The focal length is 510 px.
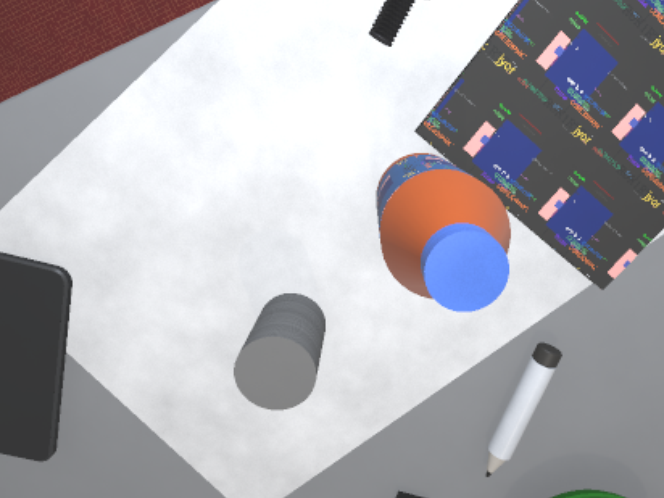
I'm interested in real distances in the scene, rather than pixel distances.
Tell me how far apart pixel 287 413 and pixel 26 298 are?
7.70 inches

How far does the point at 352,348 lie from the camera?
363 millimetres

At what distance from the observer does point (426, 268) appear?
0.575ft

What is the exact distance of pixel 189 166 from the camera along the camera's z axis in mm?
338

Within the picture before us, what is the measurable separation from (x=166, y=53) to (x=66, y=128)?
0.081 meters

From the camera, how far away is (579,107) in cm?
29.8

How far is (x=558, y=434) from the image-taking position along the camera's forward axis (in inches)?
14.65

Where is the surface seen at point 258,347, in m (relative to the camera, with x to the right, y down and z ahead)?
(-0.040, 0.056, 0.288)

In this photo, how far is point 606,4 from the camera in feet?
0.929

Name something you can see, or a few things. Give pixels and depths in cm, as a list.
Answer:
- bottle (455,250): 17.3 cm
- cylinder (282,353): 28.8 cm
- book (656,57): 28.8 cm
- marker (522,405): 34.9 cm
- phone (7,352): 37.2 cm

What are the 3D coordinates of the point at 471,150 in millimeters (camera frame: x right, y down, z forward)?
(87, -60, 309)

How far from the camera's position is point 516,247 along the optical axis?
1.102 feet

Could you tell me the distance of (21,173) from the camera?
0.348 m
